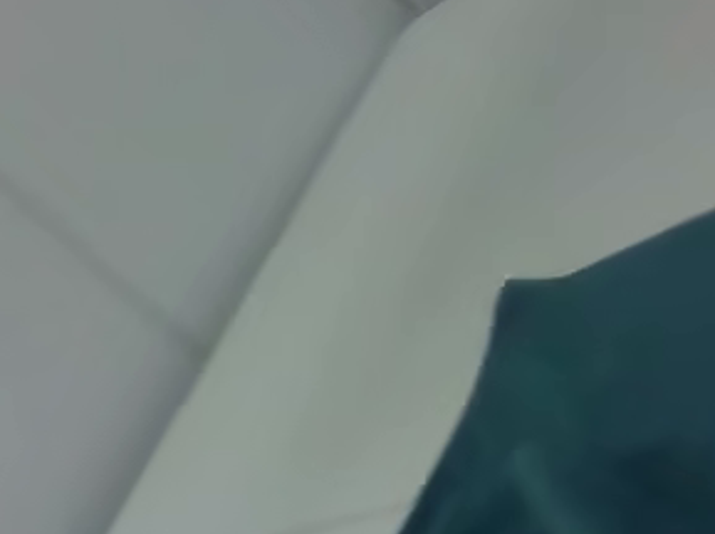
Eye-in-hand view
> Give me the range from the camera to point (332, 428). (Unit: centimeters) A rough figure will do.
84 centimeters
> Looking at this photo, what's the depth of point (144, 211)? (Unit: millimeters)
1119 millimeters
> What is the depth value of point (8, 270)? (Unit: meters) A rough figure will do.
1.04 meters
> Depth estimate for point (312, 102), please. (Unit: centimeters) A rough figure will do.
124 centimeters
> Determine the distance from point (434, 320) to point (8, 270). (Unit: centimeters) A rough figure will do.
35 centimeters
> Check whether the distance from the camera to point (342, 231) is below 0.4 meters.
nope
